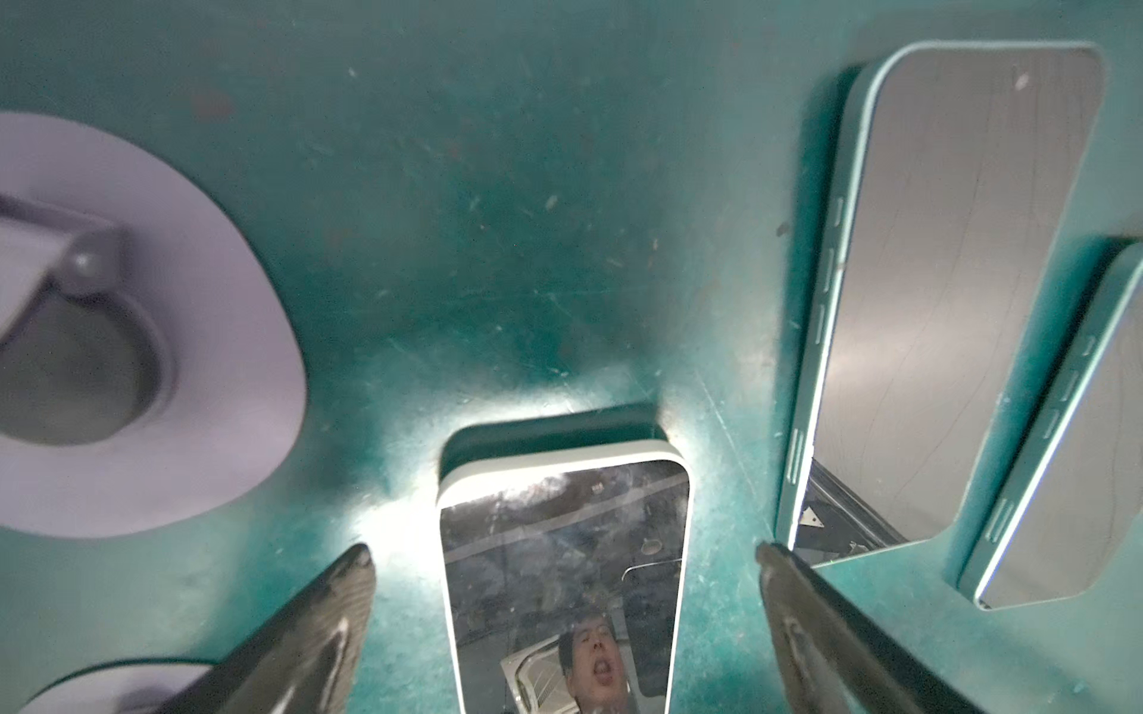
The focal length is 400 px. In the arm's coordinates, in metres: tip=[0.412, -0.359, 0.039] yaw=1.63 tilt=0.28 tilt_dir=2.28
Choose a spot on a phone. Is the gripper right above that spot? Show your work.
Phone: at (564, 587)
Where the gripper would land: (552, 519)
Gap right in the image ≈ 0.004 m
Gap up in the image ≈ -0.024 m
Image right, in the arm's axes = (cos(yaw), sin(yaw)) = (cos(1.63), sin(1.63)) = (-0.059, 0.998)
Image up, in the arm's axes = (-sin(yaw), cos(yaw)) = (-0.998, -0.059)
Move = gap right * image right + gap up * image up = 0.004 * (-0.059, 0.998) + (-0.024) * (-0.998, -0.059) = (0.024, 0.005) m
Target = tip + move = (0.412, -0.359) + (0.024, 0.005) = (0.436, -0.354) m
Length of the move = sqrt(0.024^2 + 0.005^2) = 0.025 m
Lined up (within 0.02 m)? 0.025 >= 0.02, so no
